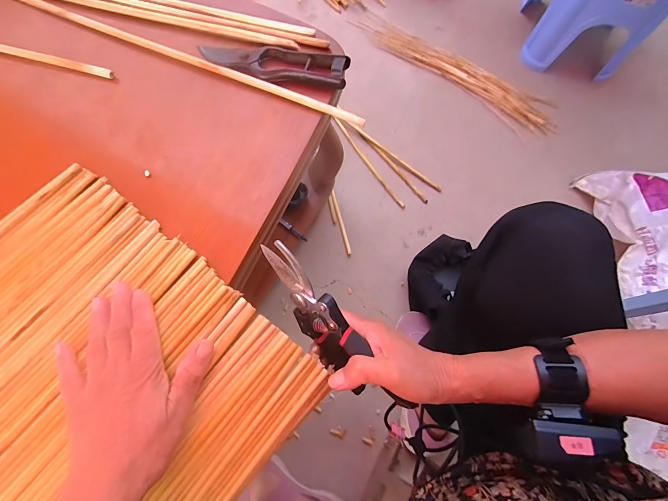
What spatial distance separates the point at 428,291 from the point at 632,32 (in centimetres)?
90.8

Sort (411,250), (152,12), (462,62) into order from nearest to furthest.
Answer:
1. (152,12)
2. (411,250)
3. (462,62)

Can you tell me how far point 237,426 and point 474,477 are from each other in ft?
0.848

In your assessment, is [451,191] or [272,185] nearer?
[272,185]

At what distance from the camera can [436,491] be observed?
1.132 ft

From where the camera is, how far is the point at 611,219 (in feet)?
2.463

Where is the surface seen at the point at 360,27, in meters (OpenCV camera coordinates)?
(0.080, -0.687, 0.991)

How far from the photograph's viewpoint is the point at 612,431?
0.266 metres

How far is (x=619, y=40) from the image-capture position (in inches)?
36.13

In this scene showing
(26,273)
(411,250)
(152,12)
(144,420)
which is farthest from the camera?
(411,250)

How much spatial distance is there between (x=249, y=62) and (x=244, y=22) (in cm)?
7.3

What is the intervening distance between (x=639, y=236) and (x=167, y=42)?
921 millimetres

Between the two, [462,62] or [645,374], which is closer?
[645,374]

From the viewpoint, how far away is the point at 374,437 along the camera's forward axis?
0.626 meters

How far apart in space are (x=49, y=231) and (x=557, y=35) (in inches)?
47.44

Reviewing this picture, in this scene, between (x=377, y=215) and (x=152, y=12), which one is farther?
(x=377, y=215)

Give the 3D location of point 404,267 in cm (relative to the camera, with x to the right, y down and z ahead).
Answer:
(16.2, 3.9, 74.3)

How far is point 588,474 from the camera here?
32.2cm

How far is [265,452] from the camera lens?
0.298 metres

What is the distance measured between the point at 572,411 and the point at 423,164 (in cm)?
67.0

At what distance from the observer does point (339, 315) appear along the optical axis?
0.298m

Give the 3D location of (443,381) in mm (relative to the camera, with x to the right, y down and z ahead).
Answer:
(98, 117, 288)

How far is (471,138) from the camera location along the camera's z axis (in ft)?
2.924
